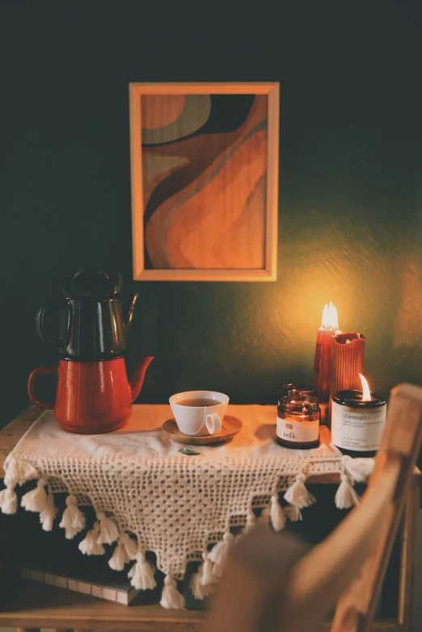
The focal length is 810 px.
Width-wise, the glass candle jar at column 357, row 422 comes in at 0.3 ft.
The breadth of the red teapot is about 0.6 ft.
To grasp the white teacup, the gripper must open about 0.3 ft.
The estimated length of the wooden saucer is 0.4 ft.
